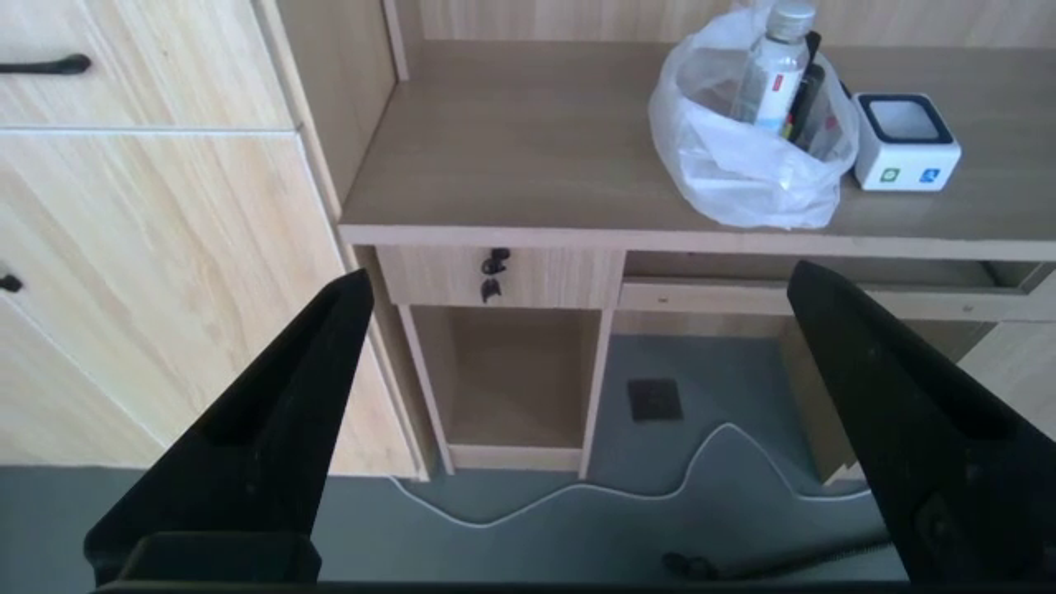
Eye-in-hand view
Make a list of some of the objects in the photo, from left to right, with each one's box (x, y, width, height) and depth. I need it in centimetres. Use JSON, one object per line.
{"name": "light wooden cabinet", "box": [0, 299, 163, 168], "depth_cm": 87.7}
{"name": "light wooden cabinet", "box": [0, 0, 294, 129], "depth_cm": 46.5}
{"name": "white plastic bag", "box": [648, 8, 210, 220], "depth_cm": 54.8}
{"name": "clear plastic bottle", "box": [731, 0, 84, 134], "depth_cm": 53.4}
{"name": "white square device", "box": [853, 94, 109, 97], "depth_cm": 60.7}

